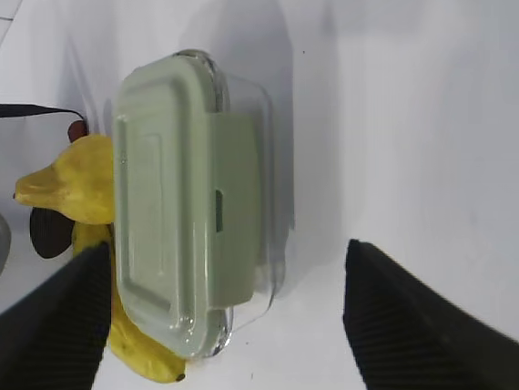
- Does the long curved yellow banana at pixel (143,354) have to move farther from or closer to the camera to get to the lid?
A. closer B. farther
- A.
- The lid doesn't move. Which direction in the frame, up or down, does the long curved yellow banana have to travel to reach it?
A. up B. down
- A.
